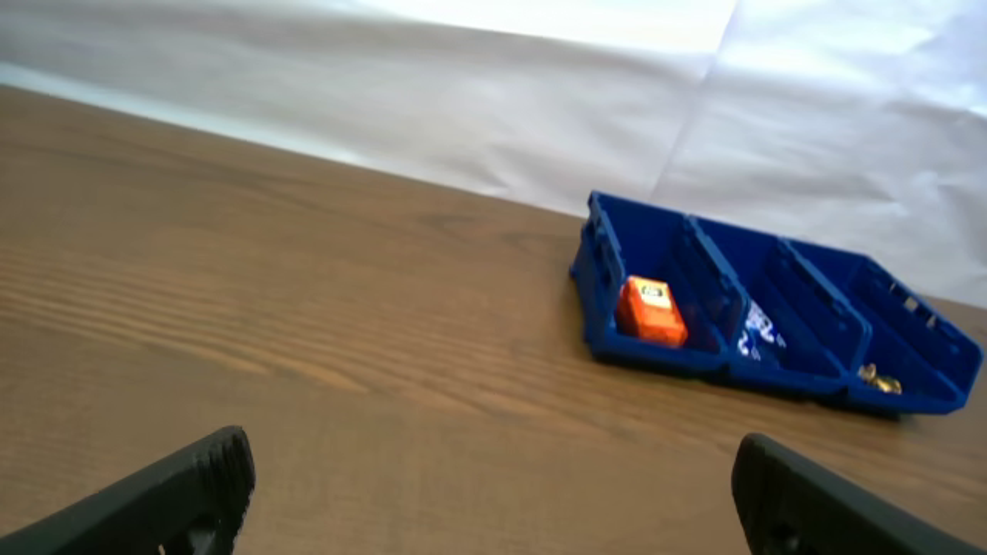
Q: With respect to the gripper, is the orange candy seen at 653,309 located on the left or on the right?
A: right
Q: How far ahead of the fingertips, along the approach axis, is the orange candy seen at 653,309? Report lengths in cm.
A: 27.6 centimetres
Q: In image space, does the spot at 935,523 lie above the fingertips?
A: no
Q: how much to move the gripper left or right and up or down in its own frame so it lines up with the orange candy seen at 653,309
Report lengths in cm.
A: right 11.6 centimetres, then down 12.2 centimetres
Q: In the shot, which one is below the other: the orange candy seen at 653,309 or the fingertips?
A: the fingertips
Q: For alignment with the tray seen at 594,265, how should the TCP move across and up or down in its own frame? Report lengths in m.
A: right 0.074 metres, then down 0.106 metres
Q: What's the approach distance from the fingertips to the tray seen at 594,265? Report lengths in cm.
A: 32.0 centimetres
